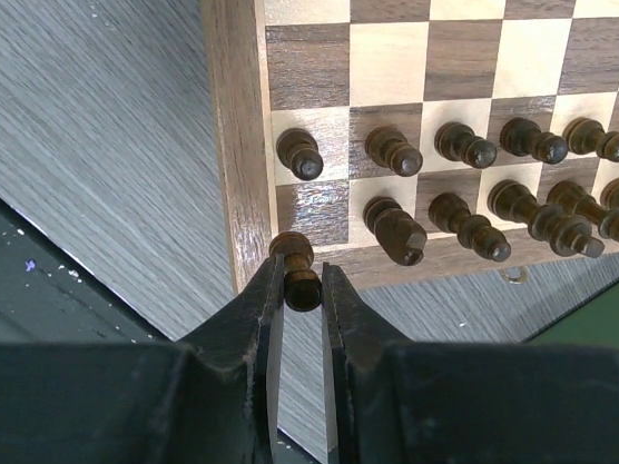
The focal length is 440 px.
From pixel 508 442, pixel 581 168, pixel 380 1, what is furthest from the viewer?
pixel 581 168

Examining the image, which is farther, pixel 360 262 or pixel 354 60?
pixel 360 262

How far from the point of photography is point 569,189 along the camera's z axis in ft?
0.648

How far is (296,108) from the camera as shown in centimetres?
16.3

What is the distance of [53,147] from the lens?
17.6 cm

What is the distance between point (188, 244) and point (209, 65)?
0.087 m

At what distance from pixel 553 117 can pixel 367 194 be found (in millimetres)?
88

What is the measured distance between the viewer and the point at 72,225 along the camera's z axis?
192 millimetres

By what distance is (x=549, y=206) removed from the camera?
16.8 cm

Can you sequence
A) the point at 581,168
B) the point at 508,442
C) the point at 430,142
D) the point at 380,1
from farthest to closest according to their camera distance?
the point at 581,168 > the point at 430,142 > the point at 380,1 > the point at 508,442

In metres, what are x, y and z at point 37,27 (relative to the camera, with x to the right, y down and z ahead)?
(-0.100, -0.076, 0.157)

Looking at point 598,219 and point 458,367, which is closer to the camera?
point 458,367

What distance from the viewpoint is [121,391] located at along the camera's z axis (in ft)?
0.106

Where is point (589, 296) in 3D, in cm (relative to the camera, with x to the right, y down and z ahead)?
(17.7, 4.1, 27.3)

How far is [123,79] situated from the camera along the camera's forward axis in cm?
17.0

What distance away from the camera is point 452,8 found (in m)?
0.157

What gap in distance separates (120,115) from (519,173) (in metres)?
0.174

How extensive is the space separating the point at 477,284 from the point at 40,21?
0.793ft

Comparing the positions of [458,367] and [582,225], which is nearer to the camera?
[458,367]

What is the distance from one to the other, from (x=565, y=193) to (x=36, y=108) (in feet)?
0.749

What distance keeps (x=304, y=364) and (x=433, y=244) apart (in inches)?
4.13

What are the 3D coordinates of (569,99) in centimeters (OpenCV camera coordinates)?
(11.1, -5.7, 18.3)

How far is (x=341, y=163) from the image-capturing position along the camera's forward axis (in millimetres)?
176
